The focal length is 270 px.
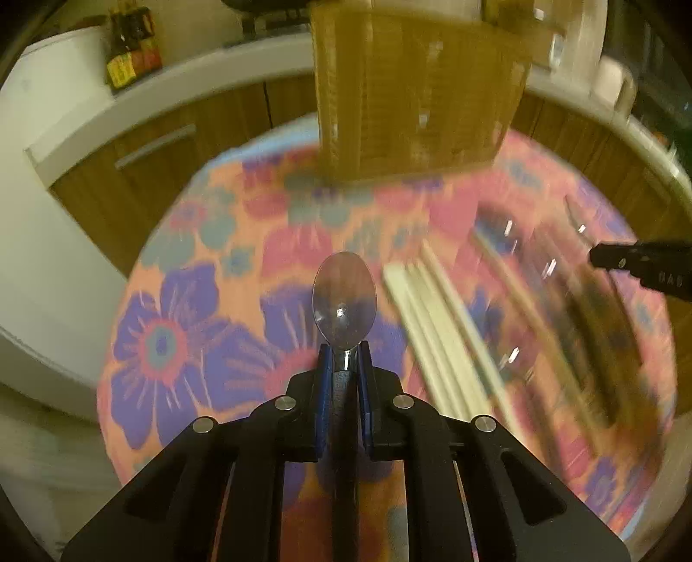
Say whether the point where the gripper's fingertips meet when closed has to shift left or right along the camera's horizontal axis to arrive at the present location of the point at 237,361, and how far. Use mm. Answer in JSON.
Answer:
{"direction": "left", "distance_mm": 59}

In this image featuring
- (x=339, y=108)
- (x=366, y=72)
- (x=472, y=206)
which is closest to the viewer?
(x=366, y=72)

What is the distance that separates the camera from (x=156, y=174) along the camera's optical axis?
0.996 feet

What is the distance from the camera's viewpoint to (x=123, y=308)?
0.145 metres

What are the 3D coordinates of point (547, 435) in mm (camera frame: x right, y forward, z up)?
(120, 105, -89)

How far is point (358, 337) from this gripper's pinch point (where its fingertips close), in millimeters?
11

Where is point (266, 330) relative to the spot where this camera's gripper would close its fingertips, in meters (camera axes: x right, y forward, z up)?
(-0.044, 0.011, 0.010)

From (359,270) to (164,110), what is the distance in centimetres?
33.7

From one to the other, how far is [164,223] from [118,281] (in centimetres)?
39.2

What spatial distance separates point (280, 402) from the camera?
0.258 ft

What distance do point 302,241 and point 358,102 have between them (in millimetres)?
102

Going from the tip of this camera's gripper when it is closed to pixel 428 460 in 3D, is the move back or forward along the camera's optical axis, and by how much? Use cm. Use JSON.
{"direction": "back", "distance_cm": 7.7}

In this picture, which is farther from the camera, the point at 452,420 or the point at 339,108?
the point at 339,108

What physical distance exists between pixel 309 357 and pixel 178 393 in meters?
0.081

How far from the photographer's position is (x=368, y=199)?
196 mm

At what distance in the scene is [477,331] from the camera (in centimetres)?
14.2

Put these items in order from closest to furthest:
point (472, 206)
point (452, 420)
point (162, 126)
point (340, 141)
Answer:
1. point (452, 420)
2. point (340, 141)
3. point (472, 206)
4. point (162, 126)

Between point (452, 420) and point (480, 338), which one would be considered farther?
point (480, 338)

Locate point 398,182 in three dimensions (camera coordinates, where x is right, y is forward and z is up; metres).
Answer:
(0.044, 0.208, 0.087)

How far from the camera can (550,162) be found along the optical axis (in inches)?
10.32

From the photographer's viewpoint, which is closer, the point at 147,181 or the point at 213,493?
the point at 213,493

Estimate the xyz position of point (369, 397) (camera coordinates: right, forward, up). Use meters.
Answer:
(0.008, 0.084, -0.037)

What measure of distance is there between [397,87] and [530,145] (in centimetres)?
28.6

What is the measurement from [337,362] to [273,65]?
34.3 centimetres

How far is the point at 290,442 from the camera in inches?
2.55

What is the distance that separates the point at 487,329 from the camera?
14.3 cm

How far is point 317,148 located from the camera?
23.5 cm
